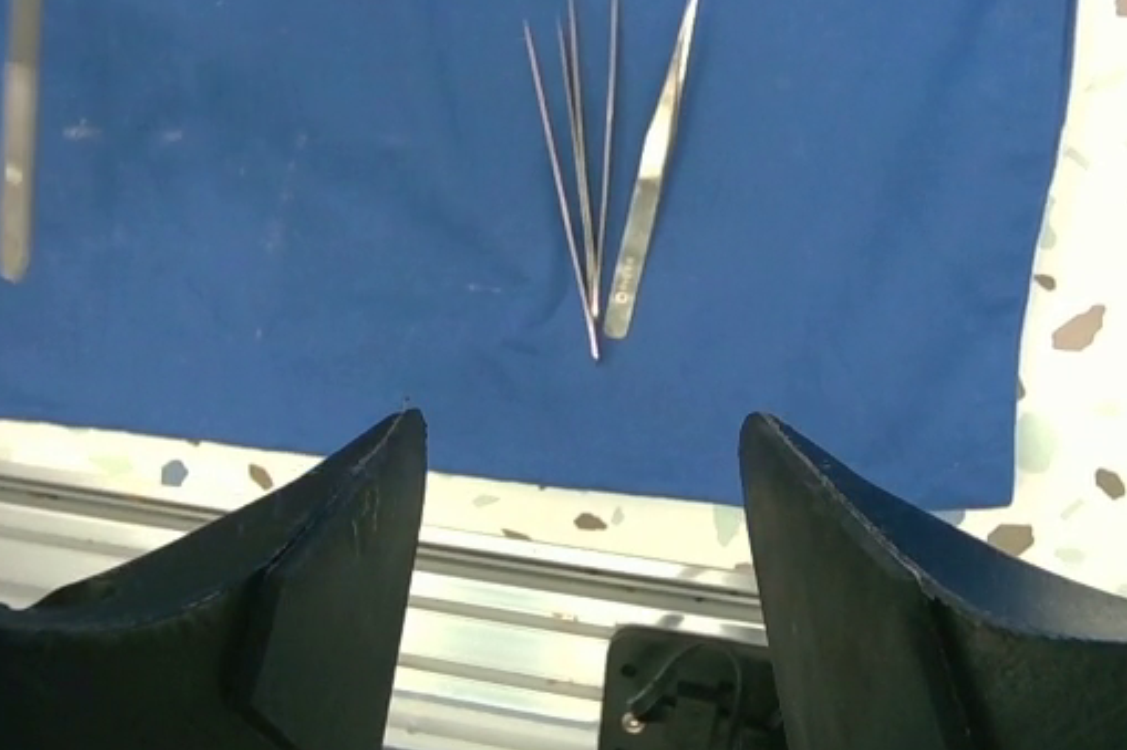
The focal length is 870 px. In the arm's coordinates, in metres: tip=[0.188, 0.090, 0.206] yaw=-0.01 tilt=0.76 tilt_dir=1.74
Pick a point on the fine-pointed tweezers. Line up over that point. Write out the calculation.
Fine-pointed tweezers: pixel (649, 195)
Where the gripper would land: (671, 302)
Gap right in the picture: about -0.007 m
Gap up in the picture: about 0.041 m
Picture right, in the arm's axes = (cos(yaw), sin(yaw)) = (cos(-0.01), sin(-0.01)) = (1.000, -0.010)
Picture up, in the arm's axes = (-sin(yaw), cos(yaw)) = (0.010, 1.000)
Move = gap right * picture right + gap up * picture up = -0.007 * (1.000, -0.010) + 0.041 * (0.010, 1.000) = (-0.007, 0.041) m
Goal = tip + move = (0.188, 0.090) + (-0.007, 0.041) = (0.181, 0.131) m
Length of the move = sqrt((-0.007)^2 + 0.041^2) = 0.042 m
Lined up before the move (within 0.02 m)? 0.042 >= 0.02, so no
